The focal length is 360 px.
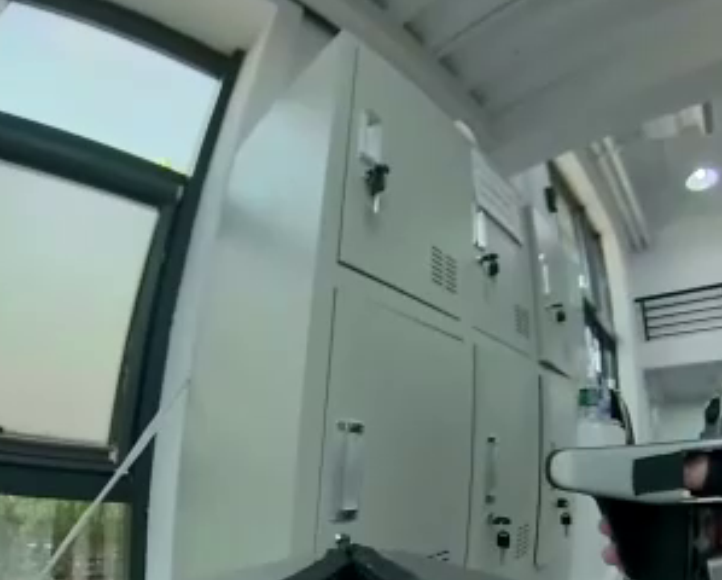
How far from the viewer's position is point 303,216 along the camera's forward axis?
46.1cm

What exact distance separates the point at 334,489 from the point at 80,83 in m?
1.43

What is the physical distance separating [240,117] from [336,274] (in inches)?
31.33

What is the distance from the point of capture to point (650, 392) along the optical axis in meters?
5.20

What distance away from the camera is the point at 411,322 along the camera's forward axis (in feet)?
1.60

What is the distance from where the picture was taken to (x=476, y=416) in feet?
1.78

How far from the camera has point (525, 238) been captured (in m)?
0.87

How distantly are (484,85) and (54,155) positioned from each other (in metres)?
1.85

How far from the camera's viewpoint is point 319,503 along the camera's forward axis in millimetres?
321

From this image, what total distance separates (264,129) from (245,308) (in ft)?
1.39

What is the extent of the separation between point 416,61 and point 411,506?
67.09 inches

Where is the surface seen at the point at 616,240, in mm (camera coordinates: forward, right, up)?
(5490, 4165, 952)

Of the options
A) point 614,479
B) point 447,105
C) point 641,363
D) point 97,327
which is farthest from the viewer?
point 641,363

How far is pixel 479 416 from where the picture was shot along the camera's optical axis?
1.802ft

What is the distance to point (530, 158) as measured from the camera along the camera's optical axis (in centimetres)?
184.1

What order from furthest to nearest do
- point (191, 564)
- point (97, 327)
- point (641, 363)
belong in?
1. point (641, 363)
2. point (97, 327)
3. point (191, 564)

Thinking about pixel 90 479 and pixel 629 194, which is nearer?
pixel 90 479

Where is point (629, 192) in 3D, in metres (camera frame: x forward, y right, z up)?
(5.016, 4.039, 1.631)

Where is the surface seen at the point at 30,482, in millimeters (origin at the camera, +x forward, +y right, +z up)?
(570, -761, -403)

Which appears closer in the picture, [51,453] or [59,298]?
[51,453]

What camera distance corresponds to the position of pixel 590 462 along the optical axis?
0.17 meters

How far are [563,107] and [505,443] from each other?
1715 millimetres
